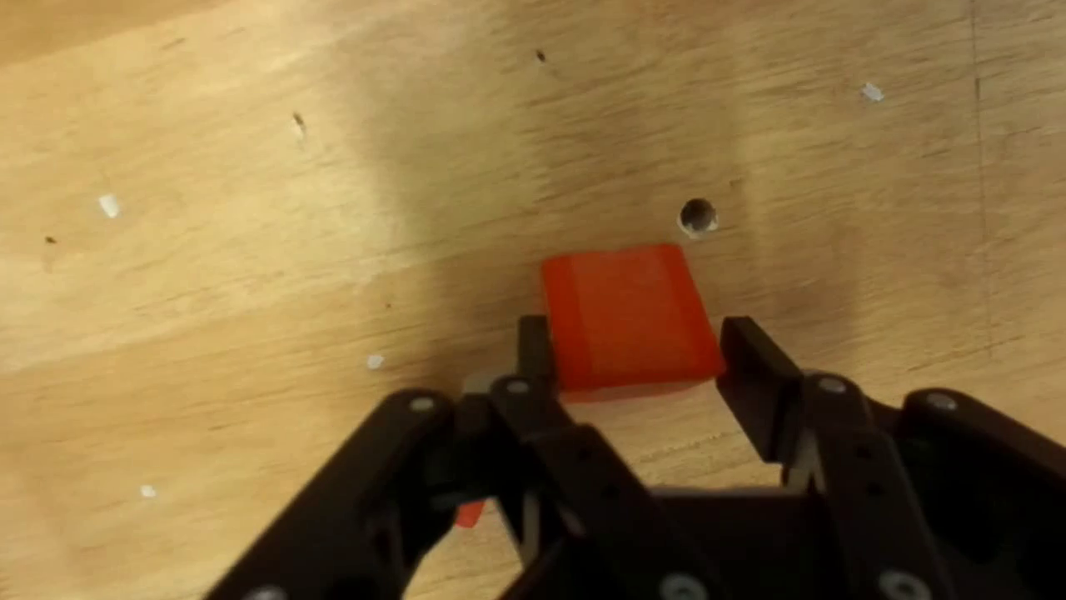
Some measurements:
Width-wise, the red block seen at (629, 322) comes in at 3.9 centimetres.
